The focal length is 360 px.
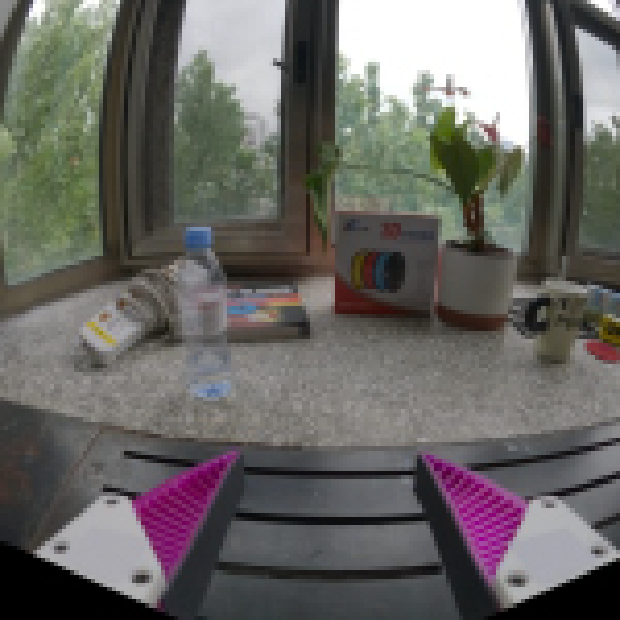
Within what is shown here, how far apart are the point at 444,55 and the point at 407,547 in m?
1.149

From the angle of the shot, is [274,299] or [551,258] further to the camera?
[551,258]

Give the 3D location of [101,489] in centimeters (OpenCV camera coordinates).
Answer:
(-21.3, 17.7, 28.3)

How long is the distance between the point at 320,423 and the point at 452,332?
1.214 feet

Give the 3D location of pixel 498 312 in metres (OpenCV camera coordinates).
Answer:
(0.370, 0.002, 0.648)

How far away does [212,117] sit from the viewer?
889 millimetres

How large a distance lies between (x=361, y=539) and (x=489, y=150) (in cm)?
77.1

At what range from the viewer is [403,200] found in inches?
38.93

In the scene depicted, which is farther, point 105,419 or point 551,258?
point 551,258

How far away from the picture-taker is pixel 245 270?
991 millimetres

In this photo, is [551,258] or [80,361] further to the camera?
[551,258]

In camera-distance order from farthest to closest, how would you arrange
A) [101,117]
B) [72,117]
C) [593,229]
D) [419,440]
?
1. [593,229]
2. [101,117]
3. [72,117]
4. [419,440]

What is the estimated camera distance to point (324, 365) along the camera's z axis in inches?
21.25

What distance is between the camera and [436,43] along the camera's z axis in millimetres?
797

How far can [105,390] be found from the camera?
0.455 meters

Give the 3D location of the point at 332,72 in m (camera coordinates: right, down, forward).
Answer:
(0.050, -0.621, 0.794)

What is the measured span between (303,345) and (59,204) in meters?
0.846

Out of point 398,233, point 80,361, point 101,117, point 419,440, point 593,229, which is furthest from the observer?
point 593,229

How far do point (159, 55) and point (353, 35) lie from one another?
1.864 feet

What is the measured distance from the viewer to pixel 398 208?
997mm

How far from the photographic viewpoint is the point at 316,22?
722 millimetres

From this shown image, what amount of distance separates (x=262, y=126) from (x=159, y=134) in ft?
1.006

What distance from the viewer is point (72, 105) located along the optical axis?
74.4 cm
